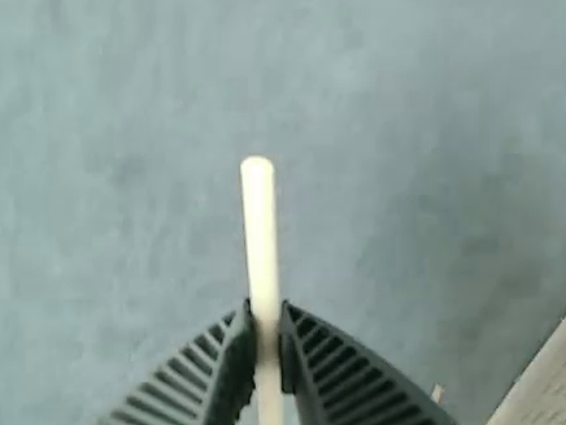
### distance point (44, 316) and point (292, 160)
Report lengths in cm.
15.9

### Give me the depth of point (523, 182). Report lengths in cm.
32.7

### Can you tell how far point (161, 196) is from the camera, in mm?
326

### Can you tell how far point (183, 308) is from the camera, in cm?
32.2

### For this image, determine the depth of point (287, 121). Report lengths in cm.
33.1

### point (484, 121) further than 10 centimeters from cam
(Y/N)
Y

